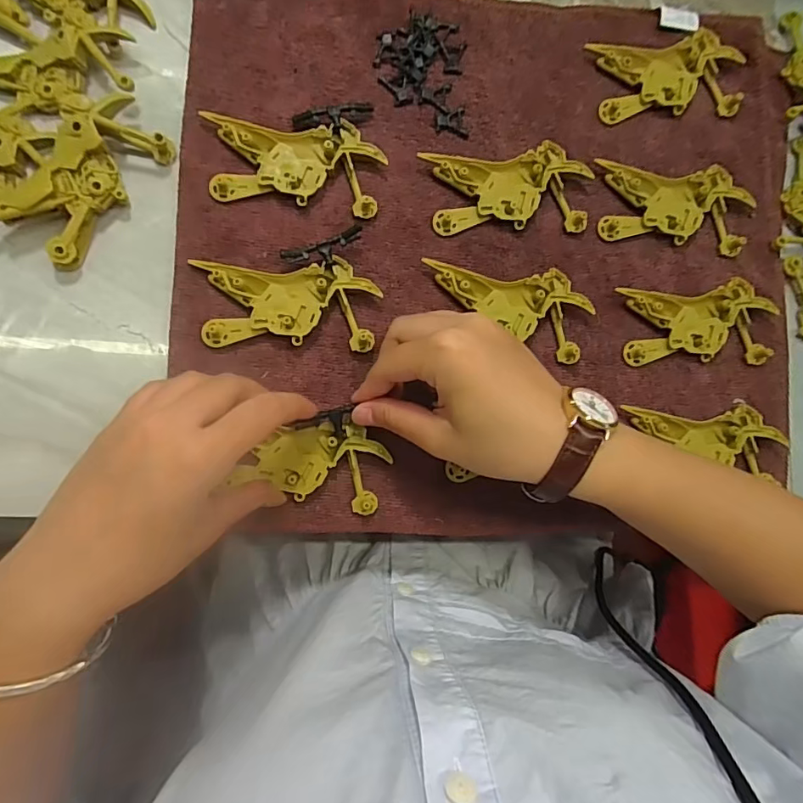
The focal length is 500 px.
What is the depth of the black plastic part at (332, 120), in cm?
30.1
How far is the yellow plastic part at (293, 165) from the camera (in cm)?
29.9
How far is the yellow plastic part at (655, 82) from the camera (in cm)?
33.5
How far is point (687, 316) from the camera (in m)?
0.318
